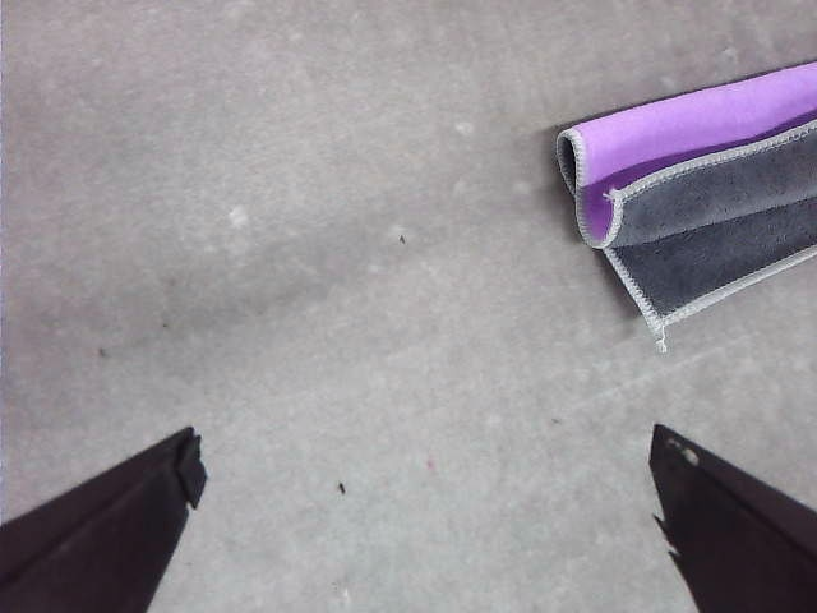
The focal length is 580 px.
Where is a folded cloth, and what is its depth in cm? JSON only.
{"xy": [704, 192], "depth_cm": 30.0}
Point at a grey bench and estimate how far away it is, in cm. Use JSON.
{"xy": [319, 257], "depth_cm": 28.7}
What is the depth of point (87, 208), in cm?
26.9
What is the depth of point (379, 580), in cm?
27.4
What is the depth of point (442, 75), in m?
0.31
